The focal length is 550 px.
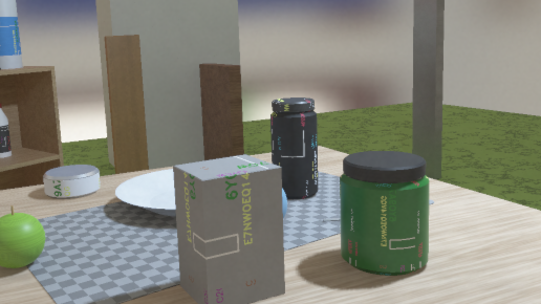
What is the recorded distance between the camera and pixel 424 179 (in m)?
0.54

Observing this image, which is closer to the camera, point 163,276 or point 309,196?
point 163,276

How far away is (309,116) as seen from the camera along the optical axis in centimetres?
75.5

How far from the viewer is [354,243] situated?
0.54m

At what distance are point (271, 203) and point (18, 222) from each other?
0.27 meters

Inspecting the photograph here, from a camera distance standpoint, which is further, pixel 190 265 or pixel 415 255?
pixel 415 255

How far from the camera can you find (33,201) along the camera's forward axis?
79.4cm

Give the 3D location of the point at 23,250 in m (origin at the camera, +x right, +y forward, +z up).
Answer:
(-0.249, 0.538, -0.100)

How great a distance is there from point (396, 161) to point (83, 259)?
33.8cm

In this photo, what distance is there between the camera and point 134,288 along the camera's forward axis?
0.51 metres

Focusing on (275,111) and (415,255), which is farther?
(275,111)

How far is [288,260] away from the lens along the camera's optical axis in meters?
0.58

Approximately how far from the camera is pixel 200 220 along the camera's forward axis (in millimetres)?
454

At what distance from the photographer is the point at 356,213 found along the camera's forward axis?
1.754 feet

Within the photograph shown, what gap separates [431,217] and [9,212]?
56.1cm

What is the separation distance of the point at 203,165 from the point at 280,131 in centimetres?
27.9

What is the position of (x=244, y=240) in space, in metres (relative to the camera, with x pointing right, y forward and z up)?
(-0.022, 0.472, -0.075)
